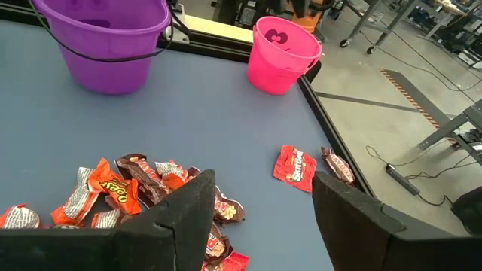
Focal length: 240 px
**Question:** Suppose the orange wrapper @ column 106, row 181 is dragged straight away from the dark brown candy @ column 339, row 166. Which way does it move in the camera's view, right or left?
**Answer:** left

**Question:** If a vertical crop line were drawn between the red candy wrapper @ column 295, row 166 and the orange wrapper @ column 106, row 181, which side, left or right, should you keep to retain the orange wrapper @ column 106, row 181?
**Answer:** left

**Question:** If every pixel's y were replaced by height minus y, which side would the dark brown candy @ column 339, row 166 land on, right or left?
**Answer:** right

